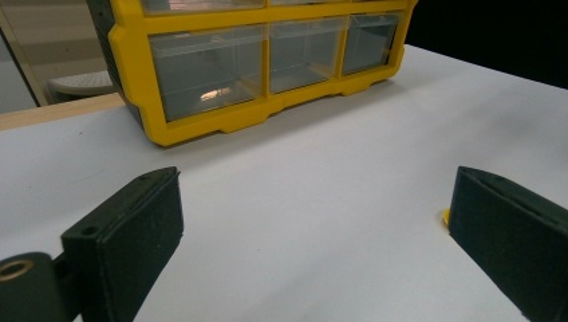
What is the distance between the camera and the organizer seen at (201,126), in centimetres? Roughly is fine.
Roughly 29 cm.

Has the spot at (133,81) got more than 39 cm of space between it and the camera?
No

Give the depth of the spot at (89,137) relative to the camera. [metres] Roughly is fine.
0.29 m or so.

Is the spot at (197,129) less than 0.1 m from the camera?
No

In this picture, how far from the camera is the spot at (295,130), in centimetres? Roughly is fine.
I'd estimate 33 cm.

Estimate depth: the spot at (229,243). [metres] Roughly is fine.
The depth is 0.20 m.

